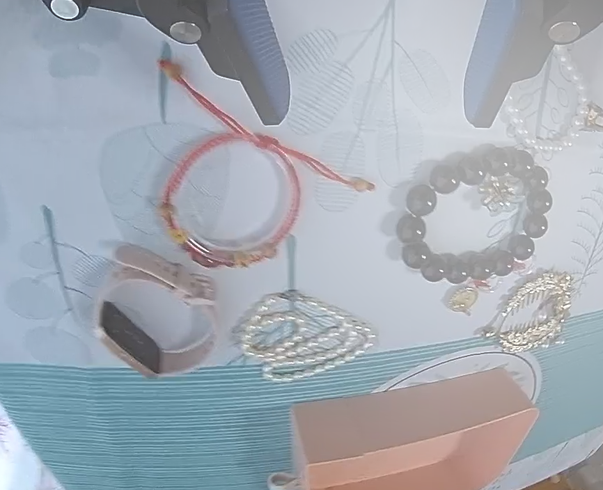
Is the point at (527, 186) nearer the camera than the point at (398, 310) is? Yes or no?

yes

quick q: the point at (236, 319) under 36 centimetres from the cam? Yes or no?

yes

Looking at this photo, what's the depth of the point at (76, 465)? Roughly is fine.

approx. 27 centimetres

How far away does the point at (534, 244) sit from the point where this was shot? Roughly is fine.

approx. 24 centimetres

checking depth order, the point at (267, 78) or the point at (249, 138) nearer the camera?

the point at (267, 78)

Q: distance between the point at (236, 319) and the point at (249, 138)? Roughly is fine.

approx. 10 centimetres

